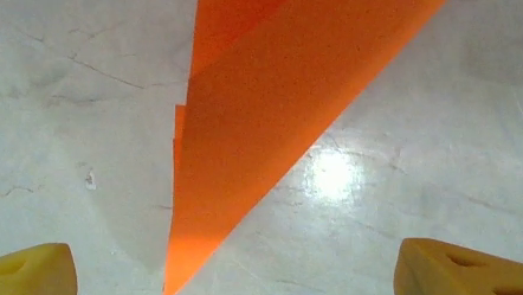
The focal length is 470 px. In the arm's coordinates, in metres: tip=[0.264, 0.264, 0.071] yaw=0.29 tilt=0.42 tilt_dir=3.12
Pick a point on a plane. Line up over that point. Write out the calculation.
Plane: pixel (327, 7)
Spot straight below the gripper: (306, 148)
Error right in the image ~ 0.005 m
Error up in the image ~ 0.044 m
Image right, in the arm's axes = (cos(yaw), sin(yaw)) = (cos(0.29), sin(0.29)) = (0.958, 0.286)
Image up, in the arm's axes = (-sin(yaw), cos(yaw)) = (-0.286, 0.958)
Move = error right * image right + error up * image up = 0.005 * (0.958, 0.286) + 0.044 * (-0.286, 0.958) = (-0.008, 0.044) m
Target = tip + move = (0.264, 0.264) + (-0.008, 0.044) = (0.256, 0.308) m
Length of the move = sqrt((-0.008)**2 + 0.044**2) = 0.045 m
Already lined up (within 0.02 m)? 0.045 >= 0.02, so no
